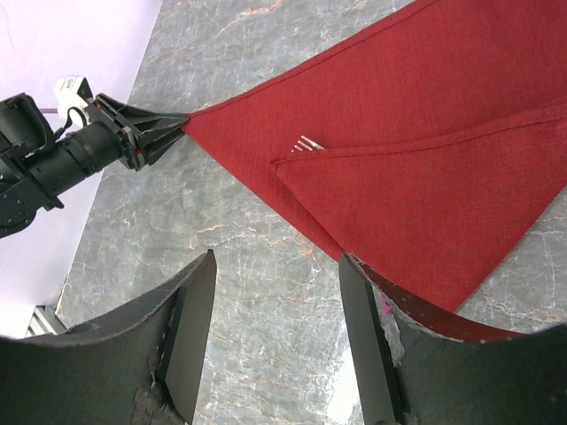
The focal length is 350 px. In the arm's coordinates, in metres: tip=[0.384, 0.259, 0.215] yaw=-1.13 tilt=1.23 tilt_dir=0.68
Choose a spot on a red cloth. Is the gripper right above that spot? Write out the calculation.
Red cloth: at (436, 111)
Where the gripper would land: (402, 288)
Offset right in the picture ≈ 0.050 m
Offset up in the picture ≈ 0.157 m
Picture right, in the arm's axes = (cos(yaw), sin(yaw)) = (cos(-1.13), sin(-1.13)) = (0.427, -0.904)
Picture up, in the arm's axes = (-sin(yaw), cos(yaw)) = (0.904, 0.427)
Move = offset right · picture right + offset up · picture up = 0.050 · (0.427, -0.904) + 0.157 · (0.904, 0.427) = (0.163, 0.022) m
New position = tip + move = (0.384, 0.259) + (0.163, 0.022) = (0.547, 0.281) m
Distance to move = √(0.163² + 0.022²) = 0.164 m
Lined up (within 0.02 m)? 0.164 ≥ 0.02, so no
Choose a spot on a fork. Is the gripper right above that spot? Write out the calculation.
Fork: at (306, 143)
Where the gripper would land: (402, 288)
Offset right in the picture ≈ -0.088 m
Offset up in the picture ≈ 0.164 m
Picture right, in the arm's axes = (cos(yaw), sin(yaw)) = (cos(-1.13), sin(-1.13)) = (0.427, -0.904)
Picture up, in the arm's axes = (-sin(yaw), cos(yaw)) = (0.904, 0.427)
Move = offset right · picture right + offset up · picture up = -0.088 · (0.427, -0.904) + 0.164 · (0.904, 0.427) = (0.111, 0.150) m
New position = tip + move = (0.384, 0.259) + (0.111, 0.150) = (0.495, 0.409) m
Distance to move = √(0.111² + 0.150²) = 0.187 m
Lined up (within 0.02 m)? 0.187 ≥ 0.02, so no
